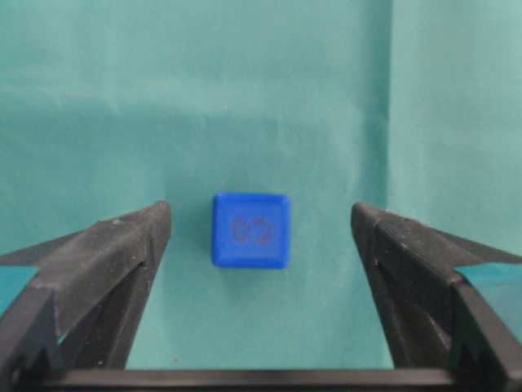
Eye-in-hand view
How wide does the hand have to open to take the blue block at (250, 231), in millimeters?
39mm

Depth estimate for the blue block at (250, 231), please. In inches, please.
10.2in

